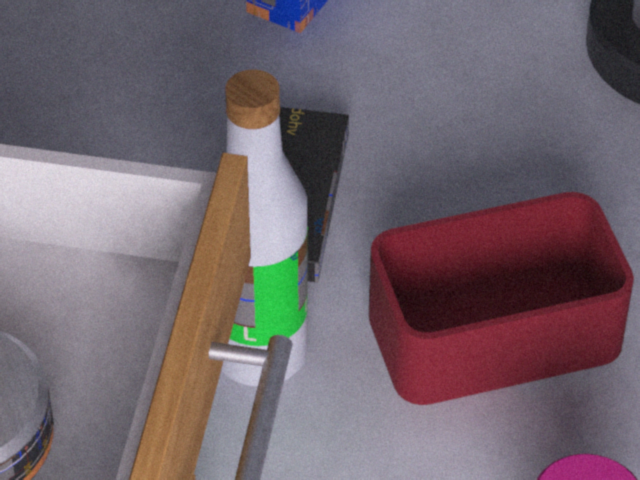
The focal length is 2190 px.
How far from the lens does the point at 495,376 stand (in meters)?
1.347

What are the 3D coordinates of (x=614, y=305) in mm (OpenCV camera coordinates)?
(179, 40, 1326)

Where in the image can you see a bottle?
(270, 227)

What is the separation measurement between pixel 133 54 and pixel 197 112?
7.5 cm

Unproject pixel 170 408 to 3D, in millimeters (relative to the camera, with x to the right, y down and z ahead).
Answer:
(-62, 70, 912)

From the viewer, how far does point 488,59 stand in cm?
155.0

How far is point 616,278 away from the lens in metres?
1.353

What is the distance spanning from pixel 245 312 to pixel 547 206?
21.1 cm

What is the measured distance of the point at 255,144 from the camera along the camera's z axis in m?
1.217

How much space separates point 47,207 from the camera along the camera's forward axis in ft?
3.431

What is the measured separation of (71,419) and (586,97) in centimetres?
63.4

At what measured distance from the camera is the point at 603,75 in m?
1.528

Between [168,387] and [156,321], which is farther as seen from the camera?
[156,321]

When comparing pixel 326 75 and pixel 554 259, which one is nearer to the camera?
pixel 554 259

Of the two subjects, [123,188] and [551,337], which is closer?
[123,188]

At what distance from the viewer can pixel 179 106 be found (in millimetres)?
1519

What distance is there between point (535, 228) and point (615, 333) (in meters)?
0.089

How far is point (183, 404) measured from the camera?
3.035ft
